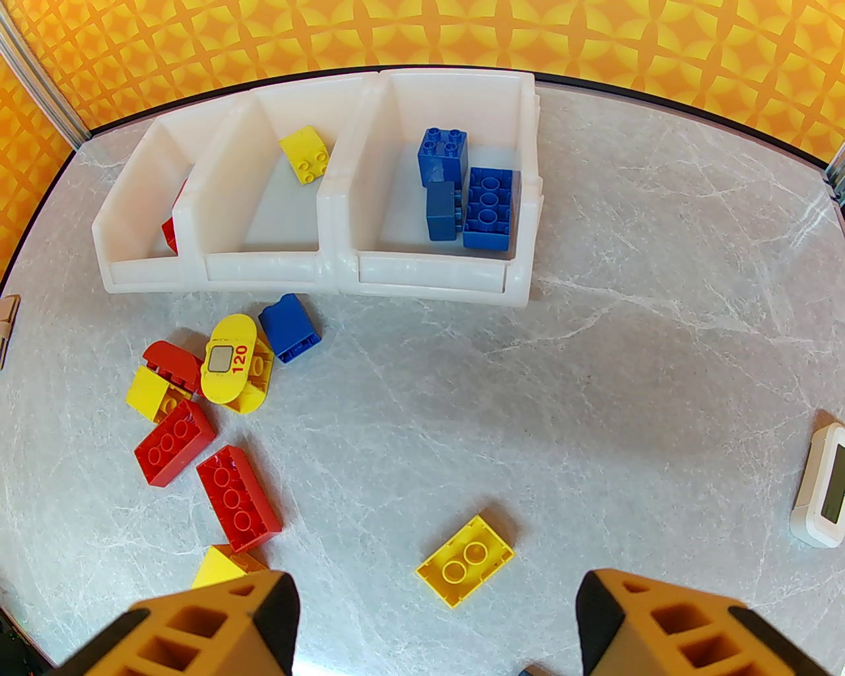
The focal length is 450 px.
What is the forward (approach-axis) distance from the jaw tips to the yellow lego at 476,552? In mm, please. 97mm
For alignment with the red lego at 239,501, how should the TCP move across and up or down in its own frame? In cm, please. 12.0cm to the left, 10.9cm down
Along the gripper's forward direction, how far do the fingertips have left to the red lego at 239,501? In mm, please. 126mm
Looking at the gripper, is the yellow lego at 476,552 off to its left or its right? right
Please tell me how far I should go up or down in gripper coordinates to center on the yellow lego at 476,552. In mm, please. 113mm down
